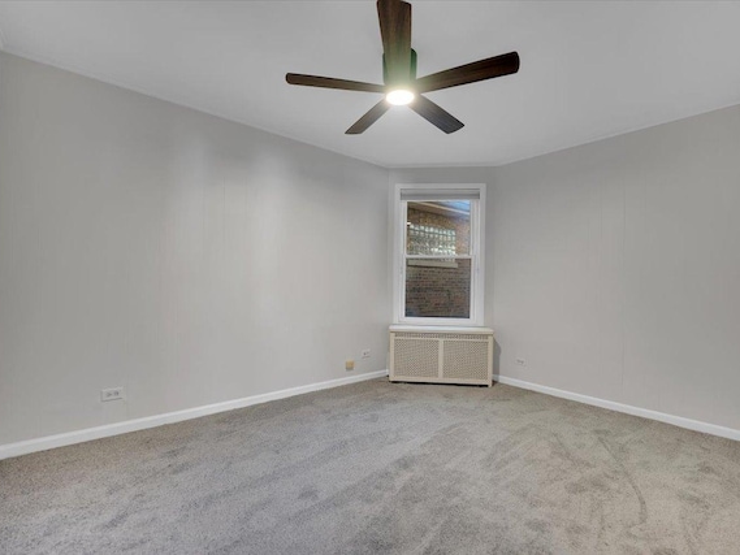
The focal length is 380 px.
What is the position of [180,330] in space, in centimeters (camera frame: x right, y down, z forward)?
(-149, 42, 303)

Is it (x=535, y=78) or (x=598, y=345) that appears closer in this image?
(x=535, y=78)

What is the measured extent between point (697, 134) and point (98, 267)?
181 inches

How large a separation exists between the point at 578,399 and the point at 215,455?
3.20 metres

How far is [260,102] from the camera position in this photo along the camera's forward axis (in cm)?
299

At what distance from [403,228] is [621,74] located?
254cm

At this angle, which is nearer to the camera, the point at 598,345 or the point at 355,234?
the point at 598,345

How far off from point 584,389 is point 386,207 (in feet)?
9.17

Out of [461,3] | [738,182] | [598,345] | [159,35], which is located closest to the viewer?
[461,3]

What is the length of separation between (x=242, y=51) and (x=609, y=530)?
3206 mm

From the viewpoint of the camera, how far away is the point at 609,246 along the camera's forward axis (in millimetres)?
3468

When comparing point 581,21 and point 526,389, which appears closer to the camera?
point 581,21

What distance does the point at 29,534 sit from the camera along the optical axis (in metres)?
1.69

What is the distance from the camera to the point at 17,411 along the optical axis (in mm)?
2393

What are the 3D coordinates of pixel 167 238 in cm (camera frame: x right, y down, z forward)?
(-156, -30, 297)

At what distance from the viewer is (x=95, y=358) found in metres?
2.65

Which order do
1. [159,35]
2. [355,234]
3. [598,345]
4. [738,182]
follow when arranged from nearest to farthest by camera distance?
[159,35]
[738,182]
[598,345]
[355,234]

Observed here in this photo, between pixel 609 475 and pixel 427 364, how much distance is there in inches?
82.7

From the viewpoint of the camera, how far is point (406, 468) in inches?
90.3

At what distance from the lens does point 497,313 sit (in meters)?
4.38

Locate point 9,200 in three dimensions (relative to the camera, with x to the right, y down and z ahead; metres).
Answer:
(-2.20, -0.47, 2.37)

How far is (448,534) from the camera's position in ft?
5.57

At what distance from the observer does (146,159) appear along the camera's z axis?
2.88 metres
